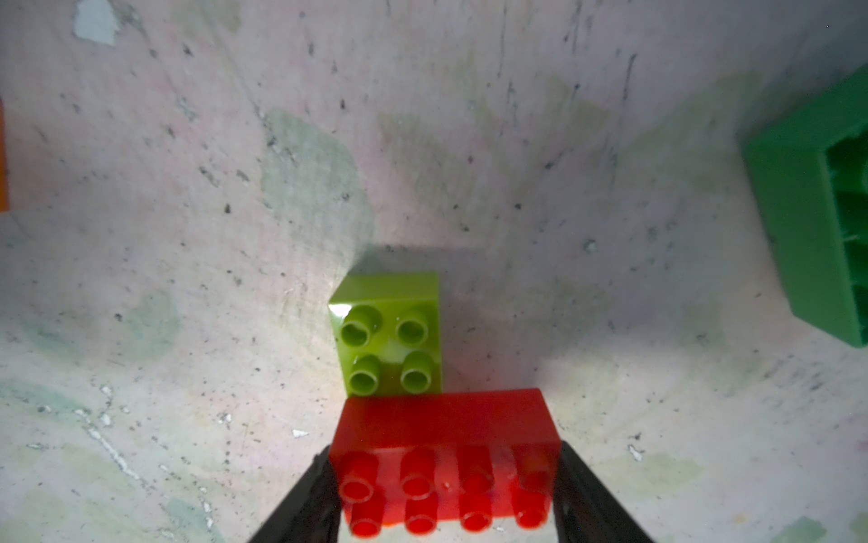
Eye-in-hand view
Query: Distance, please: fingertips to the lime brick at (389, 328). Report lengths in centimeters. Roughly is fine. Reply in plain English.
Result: Distance from the fingertips to the lime brick at (389, 328): 4 centimeters.
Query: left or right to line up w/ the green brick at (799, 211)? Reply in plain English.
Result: In this image, the green brick at (799, 211) sits on the gripper's right.
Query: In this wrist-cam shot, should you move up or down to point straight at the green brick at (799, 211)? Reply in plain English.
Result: In the camera picture, the vertical way to aim at the green brick at (799, 211) is up.
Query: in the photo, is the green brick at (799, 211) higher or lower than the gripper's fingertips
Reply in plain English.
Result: In the photo, the green brick at (799, 211) appears higher than the gripper's fingertips.
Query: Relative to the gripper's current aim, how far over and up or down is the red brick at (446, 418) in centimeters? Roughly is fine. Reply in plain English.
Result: The end effector points straight at the red brick at (446, 418) after shifting 0 centimeters right and 2 centimeters up.
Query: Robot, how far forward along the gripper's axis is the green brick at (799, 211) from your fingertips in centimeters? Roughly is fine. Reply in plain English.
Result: The approach depth from the fingertips to the green brick at (799, 211) is about 2 centimeters.
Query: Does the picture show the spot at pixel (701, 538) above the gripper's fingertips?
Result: No.
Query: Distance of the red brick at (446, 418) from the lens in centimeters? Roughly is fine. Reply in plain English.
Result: The range from the camera to the red brick at (446, 418) is 8 centimeters.
